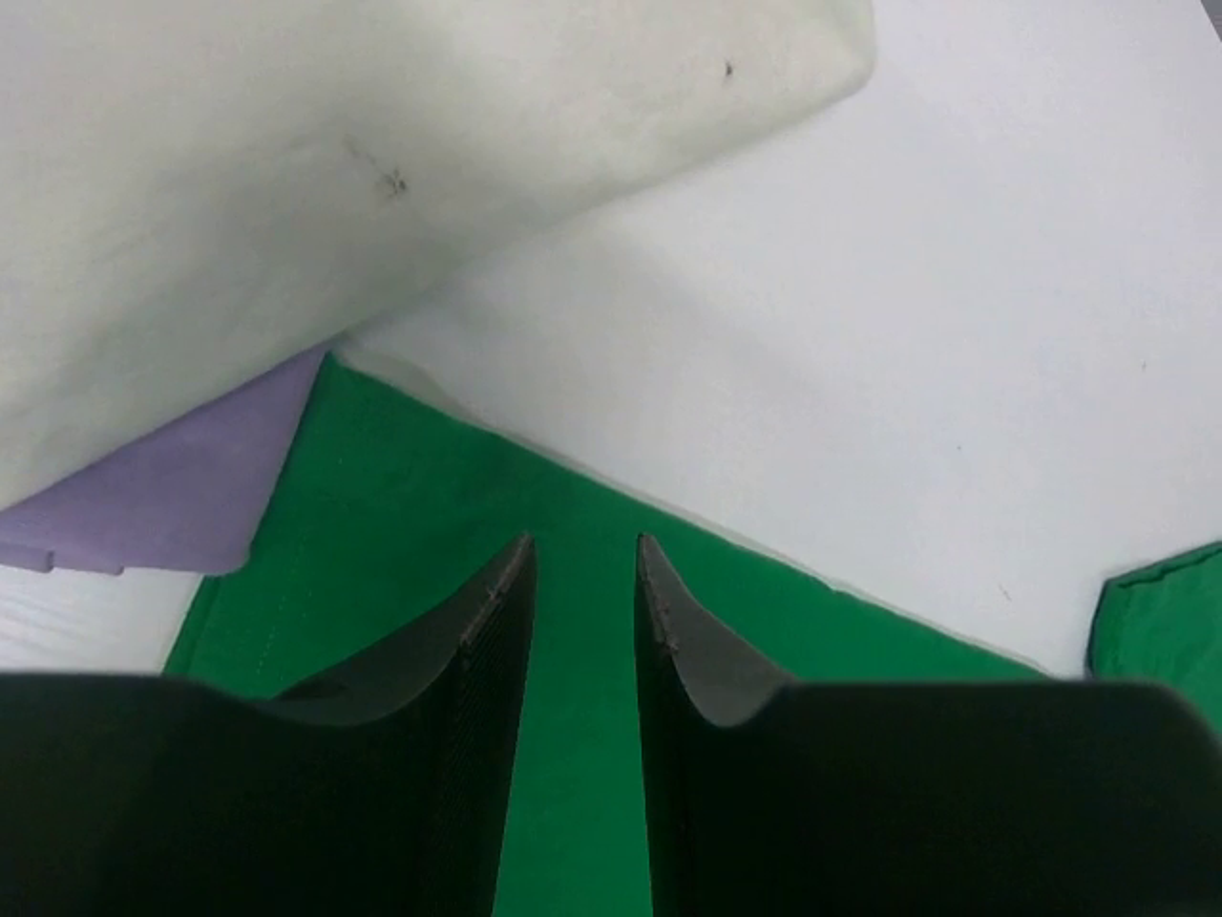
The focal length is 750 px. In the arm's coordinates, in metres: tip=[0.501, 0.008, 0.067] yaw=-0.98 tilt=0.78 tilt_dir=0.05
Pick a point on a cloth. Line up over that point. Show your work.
Cloth: pixel (176, 501)
Going straight down, the gripper lands at: (501, 490)
Error right in the picture ~ -0.071 m
Error up in the picture ~ 0.010 m
Picture right, in the arm's axes = (cos(yaw), sin(yaw)) = (cos(-0.98), sin(-0.98)) = (0.557, -0.830)
Picture up, in the arm's axes = (-sin(yaw), cos(yaw)) = (0.830, 0.557)
Move = error right * picture right + error up * picture up = -0.071 * (0.557, -0.830) + 0.010 * (0.830, 0.557) = (-0.031, 0.064) m
Goal = tip + move = (0.501, 0.008) + (-0.031, 0.064) = (0.470, 0.072) m
Distance to move = sqrt((-0.031)**2 + 0.064**2) = 0.071 m
Lined up to begin with (within 0.02 m)? 0.071 >= 0.02, so no
